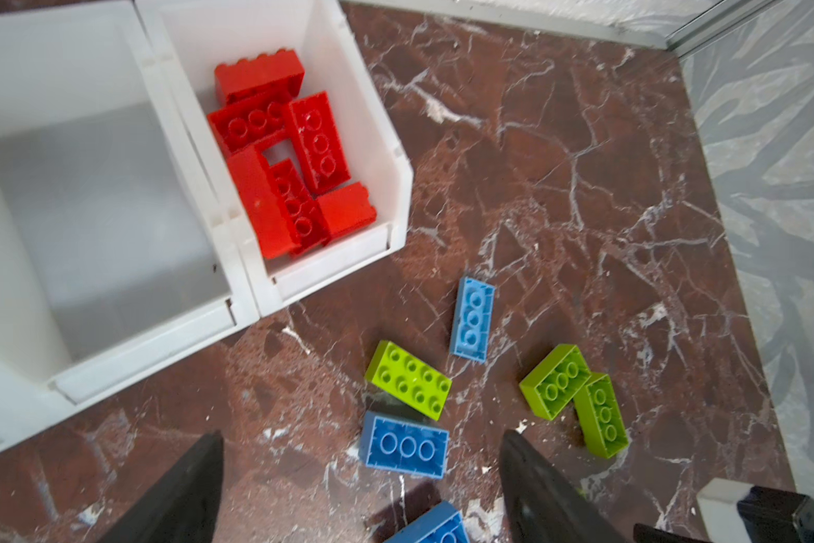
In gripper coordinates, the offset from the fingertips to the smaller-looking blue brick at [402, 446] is 34 mm right, 153 mm down and 114 mm forward.
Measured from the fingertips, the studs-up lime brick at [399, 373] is 184 mm away.
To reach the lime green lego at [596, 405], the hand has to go right.
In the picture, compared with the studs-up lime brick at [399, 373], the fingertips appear lower.
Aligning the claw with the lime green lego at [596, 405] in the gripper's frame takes 228 mm right and 183 mm down.
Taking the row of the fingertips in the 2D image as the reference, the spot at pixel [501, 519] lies below it.
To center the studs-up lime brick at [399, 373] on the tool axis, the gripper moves 33 mm right and 111 mm down.
